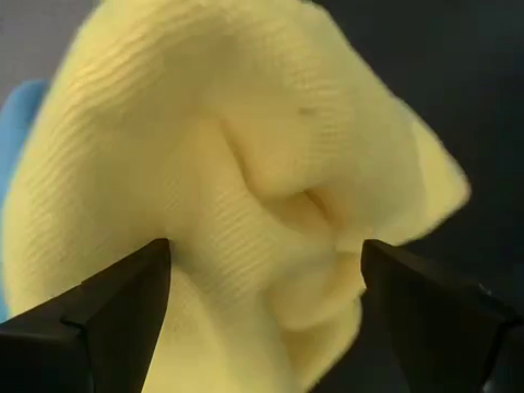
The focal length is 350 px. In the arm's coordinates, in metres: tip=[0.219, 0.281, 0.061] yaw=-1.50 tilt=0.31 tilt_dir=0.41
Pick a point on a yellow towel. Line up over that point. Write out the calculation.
Yellow towel: pixel (245, 187)
Going straight down, the gripper lands at: (269, 261)
Offset right in the image ≈ -0.007 m
Offset up in the image ≈ 0.023 m
Image right, in the arm's axes = (cos(yaw), sin(yaw)) = (cos(-1.50), sin(-1.50)) = (0.071, -0.997)
Image up, in the arm's axes = (-sin(yaw), cos(yaw)) = (0.997, 0.071)
Move = offset right · image right + offset up · image up = -0.007 · (0.071, -0.997) + 0.023 · (0.997, 0.071) = (0.022, 0.009) m
Target = tip + move = (0.219, 0.281) + (0.022, 0.009) = (0.241, 0.290) m
Length of the move = √(0.022² + 0.009²) = 0.024 m
Already lined up (within 0.02 m)? 0.024 ≥ 0.02, so no
